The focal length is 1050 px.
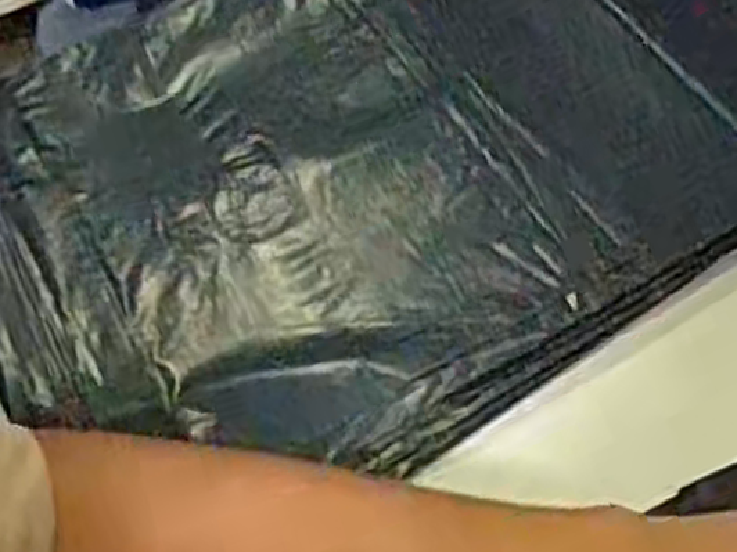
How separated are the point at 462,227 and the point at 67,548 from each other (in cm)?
23.0

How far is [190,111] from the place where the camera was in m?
0.57

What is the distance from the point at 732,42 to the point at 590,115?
0.10 metres

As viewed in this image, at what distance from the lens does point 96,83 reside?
58.6cm

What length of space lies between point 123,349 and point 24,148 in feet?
0.45

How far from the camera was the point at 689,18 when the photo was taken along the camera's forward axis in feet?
1.86

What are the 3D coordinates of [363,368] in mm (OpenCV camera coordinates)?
(-1, 39, 477)

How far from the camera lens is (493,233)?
50.8 cm

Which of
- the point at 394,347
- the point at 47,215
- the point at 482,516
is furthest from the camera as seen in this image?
the point at 47,215

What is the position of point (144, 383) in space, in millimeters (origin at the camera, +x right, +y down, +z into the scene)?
(-99, 46, 490)

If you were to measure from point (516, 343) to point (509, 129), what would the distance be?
0.12m

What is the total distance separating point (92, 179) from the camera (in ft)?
1.79

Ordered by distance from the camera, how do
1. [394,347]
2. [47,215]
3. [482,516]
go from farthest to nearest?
1. [47,215]
2. [394,347]
3. [482,516]

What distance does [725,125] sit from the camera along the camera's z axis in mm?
516

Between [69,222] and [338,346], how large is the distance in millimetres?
153

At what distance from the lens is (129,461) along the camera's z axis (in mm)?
395

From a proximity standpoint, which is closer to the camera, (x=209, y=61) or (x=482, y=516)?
(x=482, y=516)

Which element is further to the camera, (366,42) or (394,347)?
(366,42)

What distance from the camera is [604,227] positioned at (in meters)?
0.50

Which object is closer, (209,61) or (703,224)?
(703,224)

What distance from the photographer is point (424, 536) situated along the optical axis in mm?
372

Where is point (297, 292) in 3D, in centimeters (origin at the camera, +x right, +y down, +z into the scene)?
(-3.2, 0.6, 49.9)

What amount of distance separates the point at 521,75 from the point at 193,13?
0.19 metres
